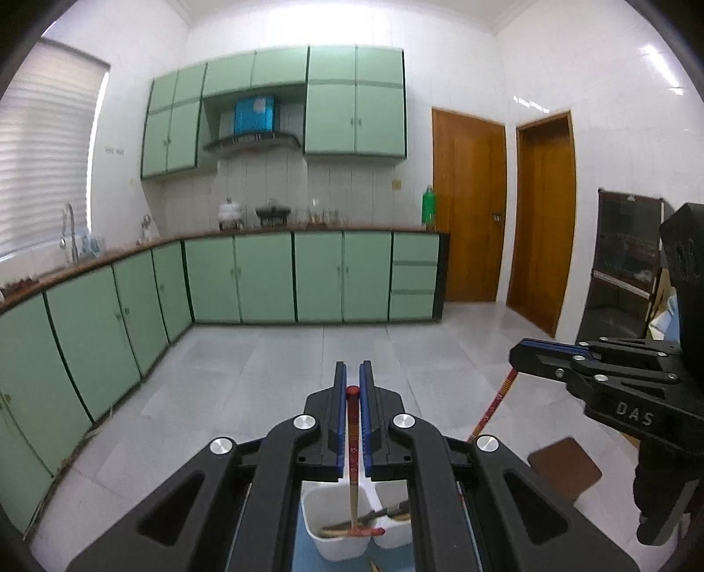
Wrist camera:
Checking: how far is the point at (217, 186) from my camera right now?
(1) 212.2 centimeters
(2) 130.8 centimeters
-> (1)
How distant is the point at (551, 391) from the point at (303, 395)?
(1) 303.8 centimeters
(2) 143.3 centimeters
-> (2)
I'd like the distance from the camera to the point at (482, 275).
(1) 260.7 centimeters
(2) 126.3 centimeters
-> (1)
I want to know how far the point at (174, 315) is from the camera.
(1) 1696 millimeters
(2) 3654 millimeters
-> (1)
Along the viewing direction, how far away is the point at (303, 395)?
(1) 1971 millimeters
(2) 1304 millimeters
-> (2)
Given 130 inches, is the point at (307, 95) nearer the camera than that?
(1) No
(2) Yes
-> (2)
